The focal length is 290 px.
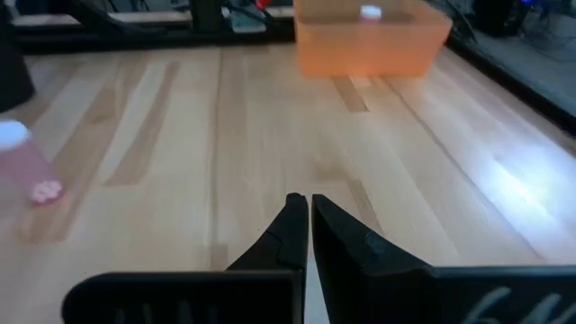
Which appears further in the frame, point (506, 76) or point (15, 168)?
point (506, 76)

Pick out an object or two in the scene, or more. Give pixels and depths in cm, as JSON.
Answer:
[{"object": "orange bin", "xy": [371, 40], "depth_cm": 34.4}]

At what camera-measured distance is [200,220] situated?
0.692 ft

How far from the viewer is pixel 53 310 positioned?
16.4 centimetres

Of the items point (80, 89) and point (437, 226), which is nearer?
point (437, 226)

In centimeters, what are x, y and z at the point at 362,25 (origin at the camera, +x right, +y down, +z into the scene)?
(8.7, -15.2, 33.1)

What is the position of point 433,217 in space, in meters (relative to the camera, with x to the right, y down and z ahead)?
(0.109, 0.043, 0.214)

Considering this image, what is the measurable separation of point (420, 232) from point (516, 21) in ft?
11.21

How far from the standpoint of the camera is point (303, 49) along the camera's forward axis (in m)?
0.35

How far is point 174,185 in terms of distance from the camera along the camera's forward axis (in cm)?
23.6

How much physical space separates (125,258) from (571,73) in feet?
10.18

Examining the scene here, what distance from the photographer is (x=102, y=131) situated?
11.36 inches

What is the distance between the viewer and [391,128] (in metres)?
0.29

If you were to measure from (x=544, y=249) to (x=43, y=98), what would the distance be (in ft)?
1.62

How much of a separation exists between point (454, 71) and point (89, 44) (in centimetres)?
51.7

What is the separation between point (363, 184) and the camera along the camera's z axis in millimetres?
238

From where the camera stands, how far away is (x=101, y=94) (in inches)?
13.46

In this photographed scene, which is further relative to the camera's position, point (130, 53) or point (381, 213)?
point (130, 53)
